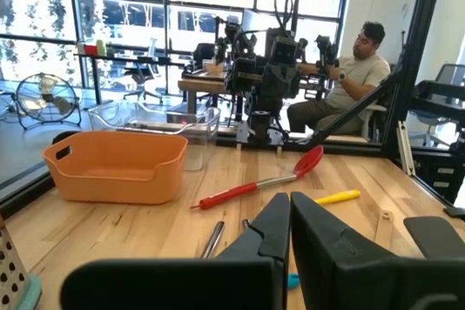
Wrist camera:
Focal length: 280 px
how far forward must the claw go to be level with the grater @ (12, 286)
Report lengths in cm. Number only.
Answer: 8.9
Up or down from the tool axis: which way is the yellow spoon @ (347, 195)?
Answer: down
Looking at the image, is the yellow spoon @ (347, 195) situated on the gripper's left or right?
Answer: right
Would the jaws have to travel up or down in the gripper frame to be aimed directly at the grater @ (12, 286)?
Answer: down
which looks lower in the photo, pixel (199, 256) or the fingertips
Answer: pixel (199, 256)
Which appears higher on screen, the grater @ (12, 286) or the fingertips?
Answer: the fingertips
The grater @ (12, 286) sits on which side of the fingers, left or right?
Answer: left
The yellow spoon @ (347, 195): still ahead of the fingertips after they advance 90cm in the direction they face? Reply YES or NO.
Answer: NO
